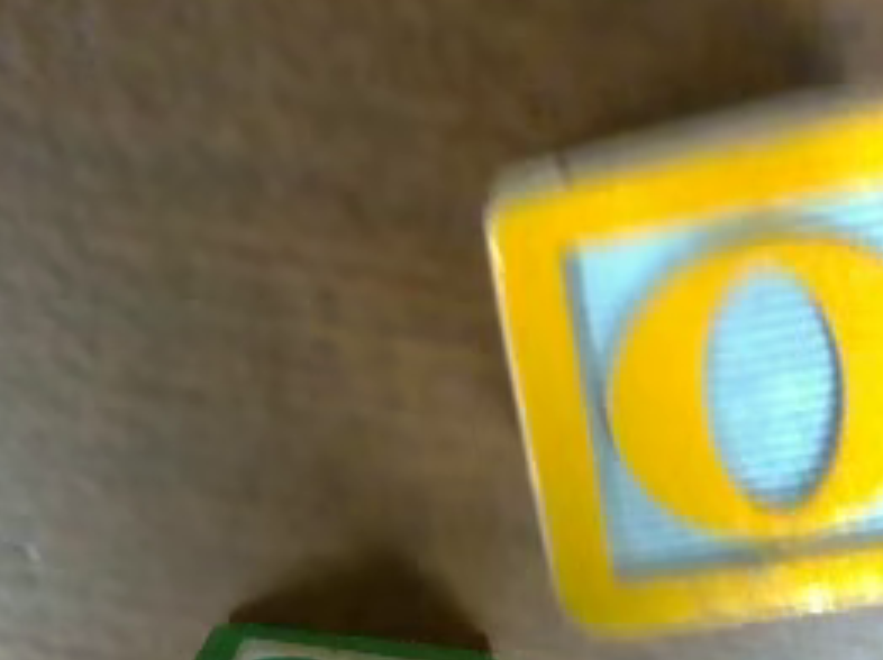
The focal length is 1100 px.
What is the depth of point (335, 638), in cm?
11.1
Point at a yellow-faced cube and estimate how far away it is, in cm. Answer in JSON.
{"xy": [763, 260], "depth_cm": 6.9}
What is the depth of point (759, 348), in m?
0.07
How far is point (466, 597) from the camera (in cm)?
11.1
